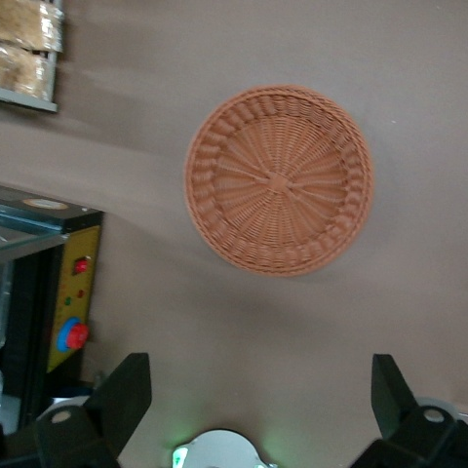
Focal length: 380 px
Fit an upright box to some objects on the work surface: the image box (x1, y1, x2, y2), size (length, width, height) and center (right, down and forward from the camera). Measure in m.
round wicker basket: [185, 85, 373, 276], [0.284, 0.281, 0.056], [0.071, -0.080, 0.607] m

